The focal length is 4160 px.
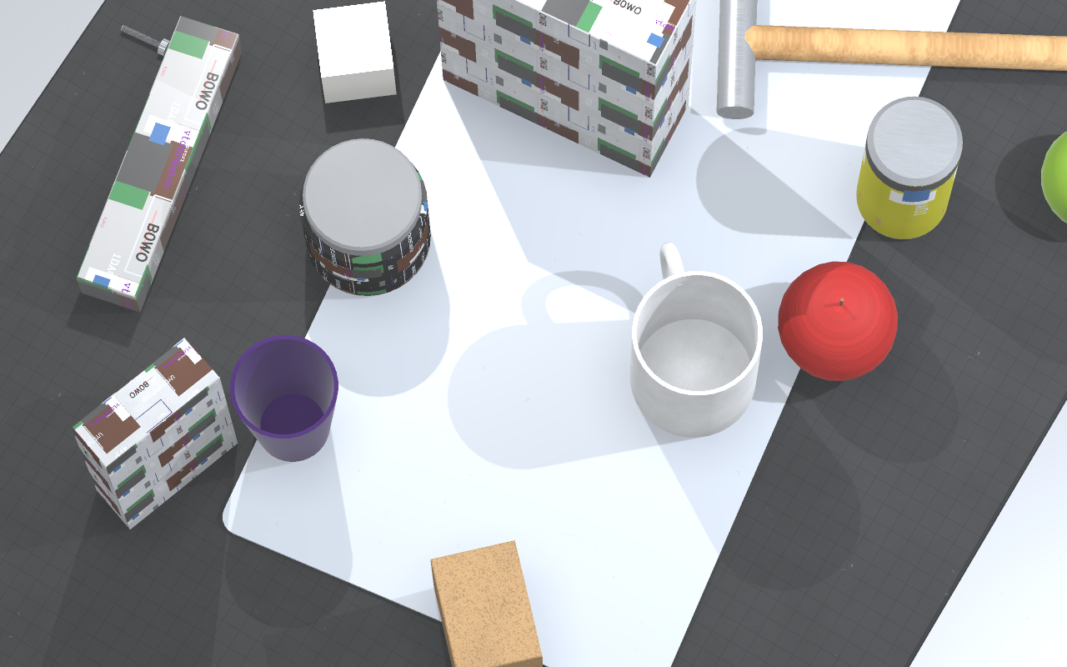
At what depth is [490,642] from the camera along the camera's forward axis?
280.8cm

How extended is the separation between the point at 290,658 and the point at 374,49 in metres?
0.44

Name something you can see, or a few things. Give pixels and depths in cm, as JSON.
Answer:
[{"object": "box", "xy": [159, 163], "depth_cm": 296.3}, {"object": "cube", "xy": [354, 52], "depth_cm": 297.1}]

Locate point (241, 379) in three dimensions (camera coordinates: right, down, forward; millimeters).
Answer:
(-201, 32, 2864)

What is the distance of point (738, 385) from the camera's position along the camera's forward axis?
2.85 metres

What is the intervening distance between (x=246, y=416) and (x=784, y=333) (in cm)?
38.0

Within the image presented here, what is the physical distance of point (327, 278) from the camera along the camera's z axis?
116.39 inches

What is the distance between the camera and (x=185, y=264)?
117.28 inches

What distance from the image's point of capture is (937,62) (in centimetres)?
300.0

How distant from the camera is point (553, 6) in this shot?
110.03 inches

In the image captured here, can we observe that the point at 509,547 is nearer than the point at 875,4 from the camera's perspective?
Yes

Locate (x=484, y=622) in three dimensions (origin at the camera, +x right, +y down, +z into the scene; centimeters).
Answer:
(-3.3, 19.5, 281.2)

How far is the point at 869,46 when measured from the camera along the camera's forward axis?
3.00 metres

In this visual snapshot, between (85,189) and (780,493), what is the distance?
54.7cm

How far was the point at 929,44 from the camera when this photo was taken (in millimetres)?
2995

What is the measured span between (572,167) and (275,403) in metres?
0.28

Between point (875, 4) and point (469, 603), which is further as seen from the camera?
point (875, 4)
